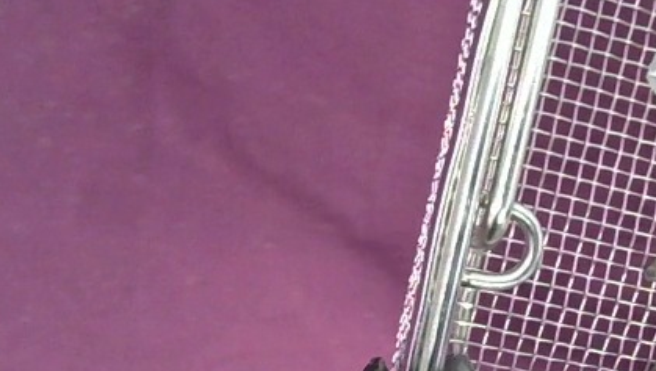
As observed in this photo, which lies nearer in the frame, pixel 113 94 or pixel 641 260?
pixel 641 260

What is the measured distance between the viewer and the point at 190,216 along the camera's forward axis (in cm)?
22.9

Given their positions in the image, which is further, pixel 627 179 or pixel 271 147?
pixel 271 147

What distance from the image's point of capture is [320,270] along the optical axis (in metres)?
0.224

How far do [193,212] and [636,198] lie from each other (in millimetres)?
139

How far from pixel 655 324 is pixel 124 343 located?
170 mm

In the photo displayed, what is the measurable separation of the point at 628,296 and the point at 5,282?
0.197 meters

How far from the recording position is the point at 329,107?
0.727 ft

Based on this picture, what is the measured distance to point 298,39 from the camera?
0.728 feet

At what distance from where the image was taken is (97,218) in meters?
0.232

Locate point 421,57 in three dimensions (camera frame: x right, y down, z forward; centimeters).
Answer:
(3.1, -4.1, 21.7)

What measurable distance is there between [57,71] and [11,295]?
73mm

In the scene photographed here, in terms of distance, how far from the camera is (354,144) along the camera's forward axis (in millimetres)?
221

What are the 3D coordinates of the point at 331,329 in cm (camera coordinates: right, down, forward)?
(0.2, 4.8, 22.4)

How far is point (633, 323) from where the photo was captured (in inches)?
7.14

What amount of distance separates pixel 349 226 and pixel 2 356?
12.2 centimetres

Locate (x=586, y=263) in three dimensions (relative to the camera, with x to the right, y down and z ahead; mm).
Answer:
(75, 22, 186)

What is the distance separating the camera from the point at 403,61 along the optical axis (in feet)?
0.715

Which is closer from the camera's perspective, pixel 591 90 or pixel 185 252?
pixel 591 90

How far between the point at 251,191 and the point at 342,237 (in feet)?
0.106

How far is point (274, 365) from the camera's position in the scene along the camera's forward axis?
22.7 cm
